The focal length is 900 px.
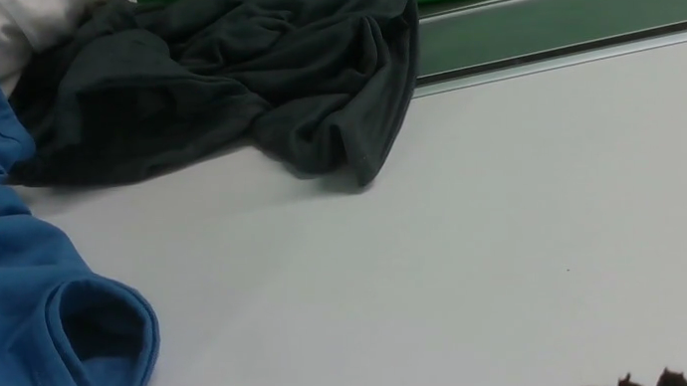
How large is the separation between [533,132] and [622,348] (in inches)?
6.98

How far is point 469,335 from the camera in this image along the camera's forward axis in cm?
37.2

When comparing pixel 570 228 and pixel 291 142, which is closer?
pixel 570 228

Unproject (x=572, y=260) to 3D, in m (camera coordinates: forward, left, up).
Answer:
(0.403, -0.101, -0.030)

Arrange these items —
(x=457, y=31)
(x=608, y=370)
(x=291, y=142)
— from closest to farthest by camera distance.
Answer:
(x=608, y=370) < (x=291, y=142) < (x=457, y=31)

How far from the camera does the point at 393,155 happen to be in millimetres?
506

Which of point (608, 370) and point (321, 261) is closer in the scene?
point (608, 370)

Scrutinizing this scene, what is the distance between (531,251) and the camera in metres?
0.413

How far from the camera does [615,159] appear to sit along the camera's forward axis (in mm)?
466

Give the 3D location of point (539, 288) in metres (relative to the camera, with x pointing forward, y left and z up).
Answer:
(0.391, -0.084, -0.041)

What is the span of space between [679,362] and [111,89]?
0.317 metres

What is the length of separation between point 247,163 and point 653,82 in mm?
237

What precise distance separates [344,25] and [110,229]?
181mm

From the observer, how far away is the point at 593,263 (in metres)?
0.399

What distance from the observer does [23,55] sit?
1.731 feet

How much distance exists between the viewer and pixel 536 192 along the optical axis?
1.487 feet

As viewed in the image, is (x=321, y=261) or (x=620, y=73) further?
(x=620, y=73)

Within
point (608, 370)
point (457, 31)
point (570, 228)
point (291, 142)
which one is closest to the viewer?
point (608, 370)

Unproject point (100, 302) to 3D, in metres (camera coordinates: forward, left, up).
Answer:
(0.368, 0.101, -0.046)

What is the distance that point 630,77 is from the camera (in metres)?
0.536

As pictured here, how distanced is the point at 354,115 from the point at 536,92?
4.89 inches

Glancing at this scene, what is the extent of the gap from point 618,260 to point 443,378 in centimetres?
10.2

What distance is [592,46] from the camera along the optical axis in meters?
0.575
